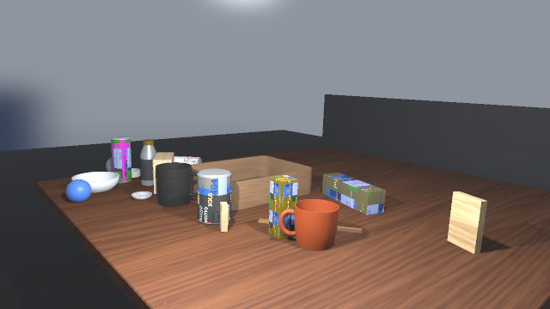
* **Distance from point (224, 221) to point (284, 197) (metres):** 0.139
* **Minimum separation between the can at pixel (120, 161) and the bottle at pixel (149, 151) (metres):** 0.039
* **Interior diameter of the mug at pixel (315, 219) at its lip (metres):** 0.082
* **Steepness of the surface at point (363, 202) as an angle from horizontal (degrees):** 90
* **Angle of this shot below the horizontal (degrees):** 11
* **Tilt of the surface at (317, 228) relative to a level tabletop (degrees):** 87
